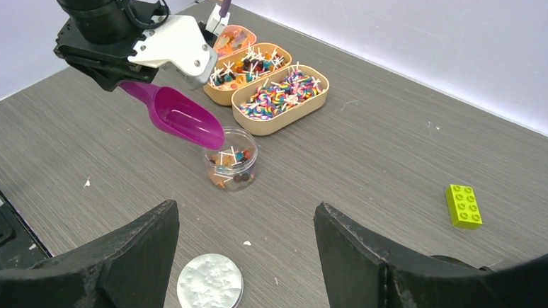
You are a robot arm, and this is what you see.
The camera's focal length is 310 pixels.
Q: How far would the fingers have to move in a straight line to touch the brick?
A: About 16.9 in
Q: Hey, is the jar within 8 in of your fingertips right now? Yes or no?
A: No
Q: What's the left-right separation from the fingertips to the scoop?
A: Left: 3.7 in
Q: The scoop is how far from the camera?
A: About 17.0 in
